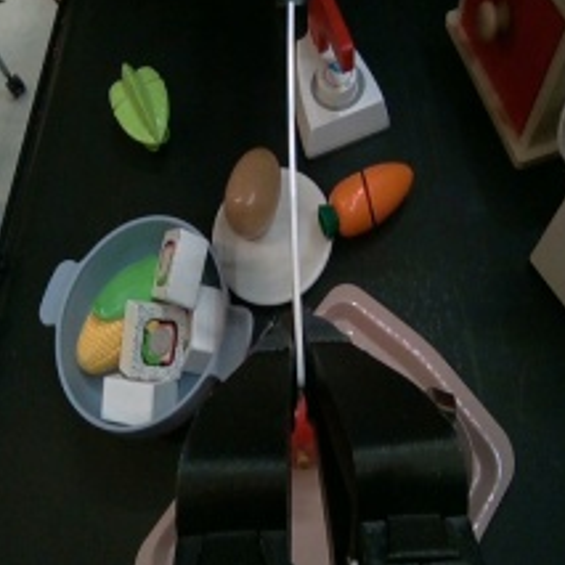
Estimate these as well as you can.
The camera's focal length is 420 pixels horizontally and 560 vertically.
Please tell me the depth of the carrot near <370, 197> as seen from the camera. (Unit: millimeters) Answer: 320mm.
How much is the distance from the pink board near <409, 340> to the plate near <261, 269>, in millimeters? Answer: 121mm.
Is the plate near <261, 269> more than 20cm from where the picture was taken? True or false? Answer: True.
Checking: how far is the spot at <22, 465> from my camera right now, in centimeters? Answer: 30.0cm.
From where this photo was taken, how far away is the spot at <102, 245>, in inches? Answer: 11.9in.
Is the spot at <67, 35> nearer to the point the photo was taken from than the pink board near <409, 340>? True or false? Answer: False.
